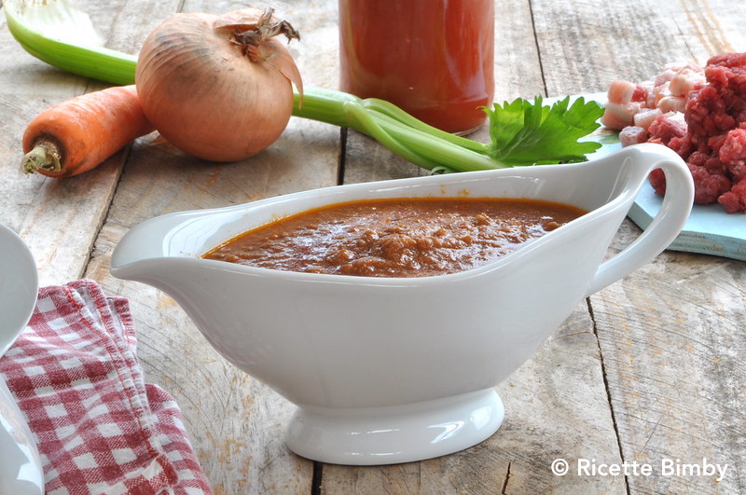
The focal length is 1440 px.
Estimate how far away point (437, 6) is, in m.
0.748
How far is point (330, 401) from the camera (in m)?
0.508
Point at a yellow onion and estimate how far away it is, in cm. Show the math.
Position in the image: (219, 81)
Edges: (137, 87), (299, 77)
Apparent size = √((299 − 137)² + (87 − 77)²) = 162 px
Actual size ≈ 8.3 cm
Depth = focal length × actual size ÷ apparent size = 1440 × 8.3 ÷ 162 = 73.8 cm
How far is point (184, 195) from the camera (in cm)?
73.7
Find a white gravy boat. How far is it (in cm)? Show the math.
Position in the image: (405, 326)
Edges: (214, 345), (680, 228)
Apparent size = √((680 − 214)² + (345 − 228)²) = 480 px
Actual size ≈ 16.7 cm
Depth = focal length × actual size ÷ apparent size = 1440 × 16.7 ÷ 480 = 50.1 cm
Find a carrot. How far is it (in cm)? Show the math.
Position in the image: (83, 131)
Edges: (21, 161), (140, 105)
Apparent size = √((140 − 21)² + (161 − 105)²) = 132 px
Actual size ≈ 6.8 cm
Depth = focal length × actual size ÷ apparent size = 1440 × 6.8 ÷ 132 = 74.2 cm
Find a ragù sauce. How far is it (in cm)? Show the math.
Position in the image: (395, 237)
Edges: (202, 256), (583, 212)
Apparent size = √((583 − 202)² + (256 − 212)²) = 384 px
Actual size ≈ 14.0 cm
Depth = focal length × actual size ÷ apparent size = 1440 × 14.0 ÷ 384 = 52.5 cm
